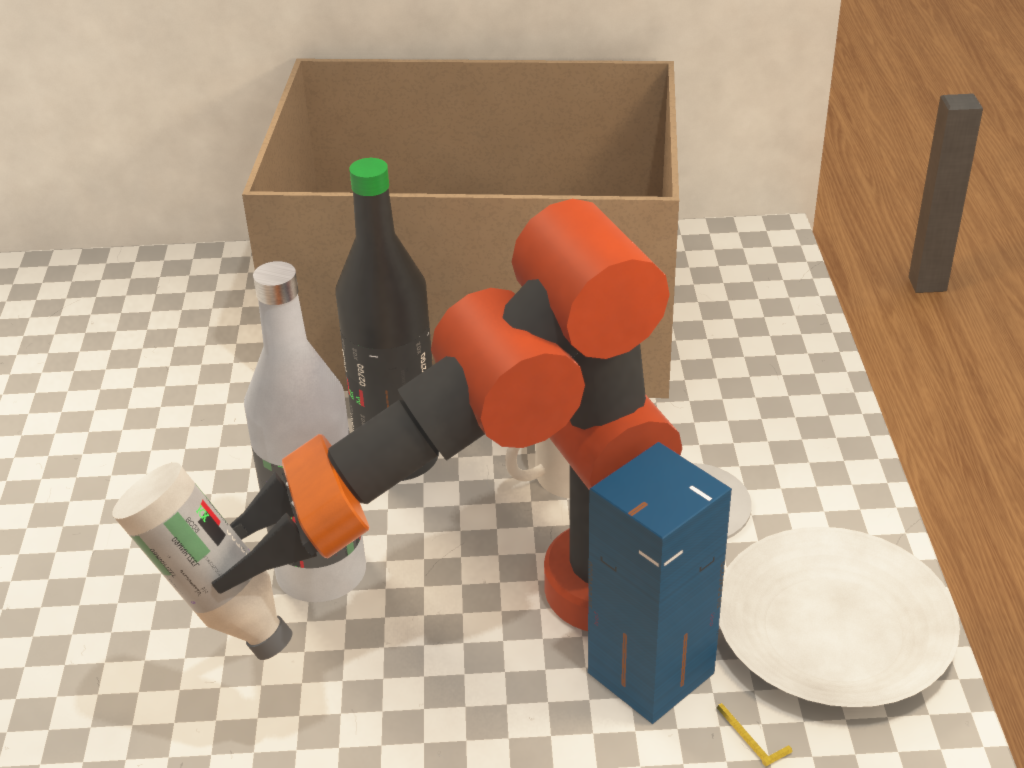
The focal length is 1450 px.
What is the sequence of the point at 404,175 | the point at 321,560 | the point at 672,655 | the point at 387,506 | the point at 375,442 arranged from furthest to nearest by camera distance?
the point at 404,175 → the point at 387,506 → the point at 321,560 → the point at 672,655 → the point at 375,442

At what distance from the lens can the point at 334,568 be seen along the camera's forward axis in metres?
1.172

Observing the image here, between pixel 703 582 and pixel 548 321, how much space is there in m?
0.227

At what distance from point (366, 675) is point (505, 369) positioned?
32.2 cm

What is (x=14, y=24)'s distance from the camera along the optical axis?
56.74 inches

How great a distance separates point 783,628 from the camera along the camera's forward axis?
1150 mm

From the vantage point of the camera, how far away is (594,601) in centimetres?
106.6

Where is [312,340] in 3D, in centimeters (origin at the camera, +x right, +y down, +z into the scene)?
(-18.8, -4.1, 136.5)

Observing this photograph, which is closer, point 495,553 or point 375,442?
point 375,442

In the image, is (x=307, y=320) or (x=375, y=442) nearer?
(x=375, y=442)

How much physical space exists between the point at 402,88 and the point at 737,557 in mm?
607

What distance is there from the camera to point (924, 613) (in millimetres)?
1146

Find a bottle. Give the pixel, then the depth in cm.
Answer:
[380,304], 118.1 cm

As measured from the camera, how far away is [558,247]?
960 millimetres

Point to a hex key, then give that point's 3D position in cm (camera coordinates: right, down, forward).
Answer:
(751, 741), at (17.6, 26.2, 106.5)

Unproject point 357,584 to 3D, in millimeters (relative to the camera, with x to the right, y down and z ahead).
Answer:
(-128, 166, 1203)

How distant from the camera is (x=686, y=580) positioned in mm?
1014

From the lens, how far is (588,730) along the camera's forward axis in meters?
1.083

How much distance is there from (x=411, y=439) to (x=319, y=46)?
0.643 metres
